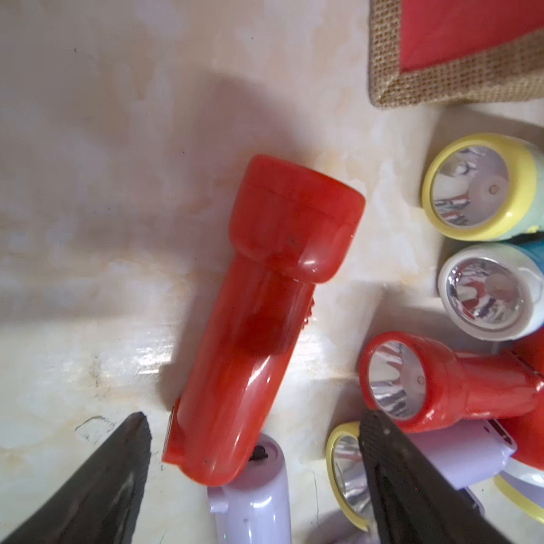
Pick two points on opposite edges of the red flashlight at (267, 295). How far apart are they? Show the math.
True size ≈ 12.0 cm
Opposite edges: (201, 484), (311, 170)
Size in the image = √((311 - 201)² + (484 - 170)²) = 333 px
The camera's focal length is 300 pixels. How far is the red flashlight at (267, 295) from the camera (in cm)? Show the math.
Distance from the camera = focal length × true size / size in the image = 300 × 12.0 / 333 = 10.8 cm
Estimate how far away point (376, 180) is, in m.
0.150
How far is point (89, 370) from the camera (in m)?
0.125
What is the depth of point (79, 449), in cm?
13.3
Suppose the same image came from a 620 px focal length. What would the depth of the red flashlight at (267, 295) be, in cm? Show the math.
Distance from the camera = focal length × true size / size in the image = 620 × 12.0 / 333 = 22.3 cm
